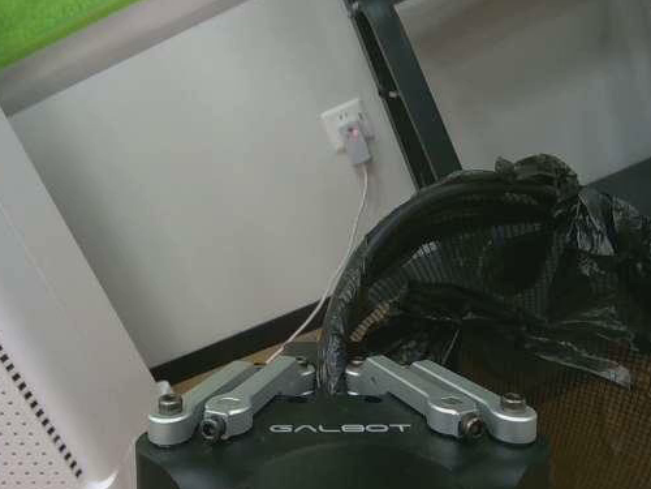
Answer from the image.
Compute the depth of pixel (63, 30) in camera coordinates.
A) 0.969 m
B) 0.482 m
A
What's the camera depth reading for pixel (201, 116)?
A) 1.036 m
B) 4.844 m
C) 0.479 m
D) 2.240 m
A
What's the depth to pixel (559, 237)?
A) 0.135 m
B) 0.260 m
B
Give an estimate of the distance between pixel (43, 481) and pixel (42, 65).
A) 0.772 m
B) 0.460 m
A
